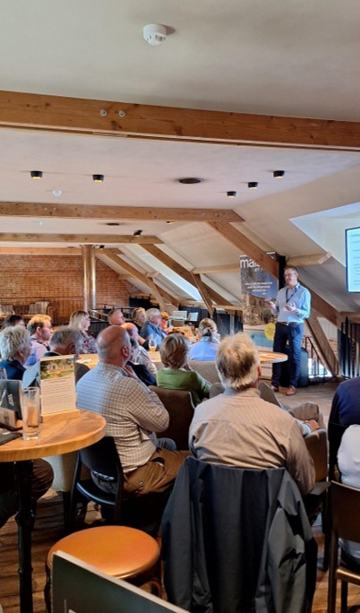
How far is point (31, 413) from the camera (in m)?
2.041
